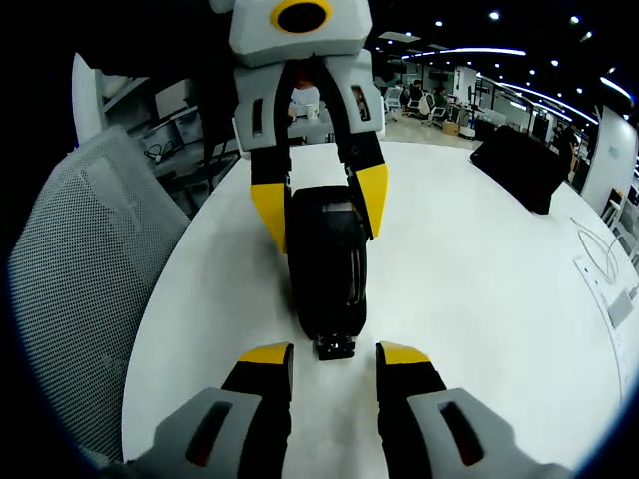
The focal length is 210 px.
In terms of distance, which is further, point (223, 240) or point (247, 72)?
point (223, 240)

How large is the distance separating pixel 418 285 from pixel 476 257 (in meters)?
0.084

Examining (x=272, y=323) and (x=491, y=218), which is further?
(x=491, y=218)

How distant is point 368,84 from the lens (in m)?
0.102

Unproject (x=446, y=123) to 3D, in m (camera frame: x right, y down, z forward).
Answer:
(2.507, -2.585, 3.421)

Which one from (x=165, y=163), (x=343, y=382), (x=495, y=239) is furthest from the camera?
(x=165, y=163)

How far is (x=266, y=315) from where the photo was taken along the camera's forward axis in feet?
0.512

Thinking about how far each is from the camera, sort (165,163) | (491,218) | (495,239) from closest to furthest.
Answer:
(495,239)
(491,218)
(165,163)

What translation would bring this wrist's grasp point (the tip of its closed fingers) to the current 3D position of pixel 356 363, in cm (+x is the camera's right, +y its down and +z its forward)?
(1.5, 1.7, 0.0)

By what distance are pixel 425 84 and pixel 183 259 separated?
6.250 metres

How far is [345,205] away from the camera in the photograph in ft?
0.366

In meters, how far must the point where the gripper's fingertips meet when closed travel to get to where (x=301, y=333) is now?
0.030

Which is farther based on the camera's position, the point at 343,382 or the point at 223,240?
the point at 223,240

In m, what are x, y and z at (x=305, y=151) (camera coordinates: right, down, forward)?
(-0.052, -0.211, 0.440)

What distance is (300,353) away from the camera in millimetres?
132

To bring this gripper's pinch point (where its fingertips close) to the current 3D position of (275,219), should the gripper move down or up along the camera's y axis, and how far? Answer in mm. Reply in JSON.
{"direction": "up", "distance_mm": 78}

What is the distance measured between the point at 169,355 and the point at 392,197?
0.312 meters

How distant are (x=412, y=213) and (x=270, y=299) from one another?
0.627 feet

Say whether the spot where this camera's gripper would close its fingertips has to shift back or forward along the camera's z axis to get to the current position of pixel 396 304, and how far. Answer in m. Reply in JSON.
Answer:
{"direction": "forward", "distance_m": 0.031}

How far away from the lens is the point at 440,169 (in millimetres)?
350

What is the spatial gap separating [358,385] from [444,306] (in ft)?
0.303

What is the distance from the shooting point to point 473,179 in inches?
12.71

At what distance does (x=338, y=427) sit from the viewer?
0.093 meters

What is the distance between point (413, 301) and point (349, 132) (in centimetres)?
13.3

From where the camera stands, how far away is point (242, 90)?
0.098m

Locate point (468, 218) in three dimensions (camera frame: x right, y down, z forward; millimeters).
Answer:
(186, -36, 234)

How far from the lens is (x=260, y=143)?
110 mm
